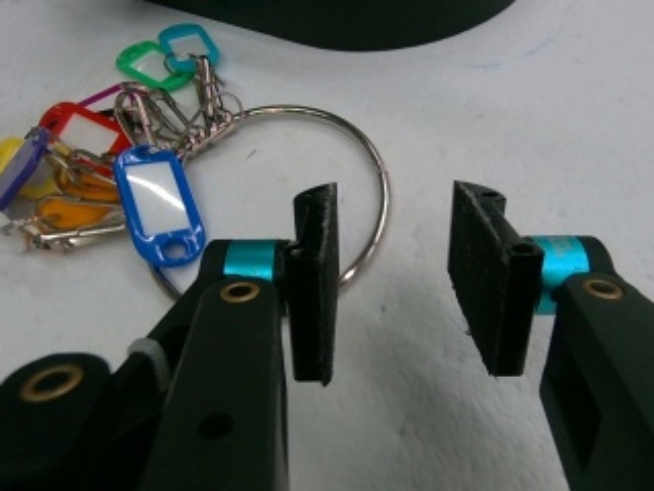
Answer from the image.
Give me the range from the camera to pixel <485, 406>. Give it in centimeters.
approx. 10.6 centimeters
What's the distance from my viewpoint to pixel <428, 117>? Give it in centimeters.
approx. 16.2 centimeters
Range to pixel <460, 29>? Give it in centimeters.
approx. 18.4 centimeters
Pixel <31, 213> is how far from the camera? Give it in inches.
approx. 6.2 inches
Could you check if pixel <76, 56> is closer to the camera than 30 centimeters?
yes
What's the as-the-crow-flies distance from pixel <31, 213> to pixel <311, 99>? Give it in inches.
approx. 4.3 inches
